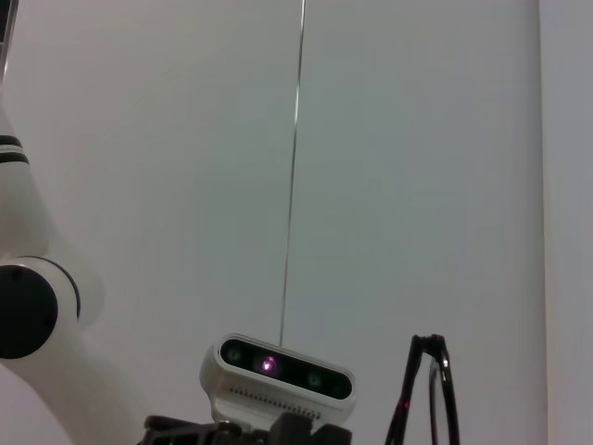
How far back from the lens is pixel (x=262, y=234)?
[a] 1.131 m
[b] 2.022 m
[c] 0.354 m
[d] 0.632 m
[d] 0.632 m
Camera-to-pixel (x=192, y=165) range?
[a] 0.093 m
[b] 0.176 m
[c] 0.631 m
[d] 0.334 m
[c] 0.631 m
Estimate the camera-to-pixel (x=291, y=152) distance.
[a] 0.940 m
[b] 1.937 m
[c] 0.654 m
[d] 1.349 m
[c] 0.654 m
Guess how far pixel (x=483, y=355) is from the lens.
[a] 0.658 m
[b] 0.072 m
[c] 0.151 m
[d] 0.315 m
[a] 0.658 m
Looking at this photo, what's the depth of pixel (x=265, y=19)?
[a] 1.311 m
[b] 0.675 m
[b] 0.675 m
